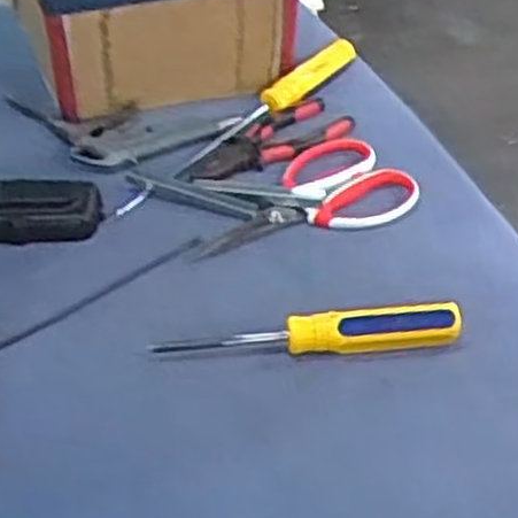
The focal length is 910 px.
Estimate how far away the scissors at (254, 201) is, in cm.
69.3
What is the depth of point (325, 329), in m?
0.569
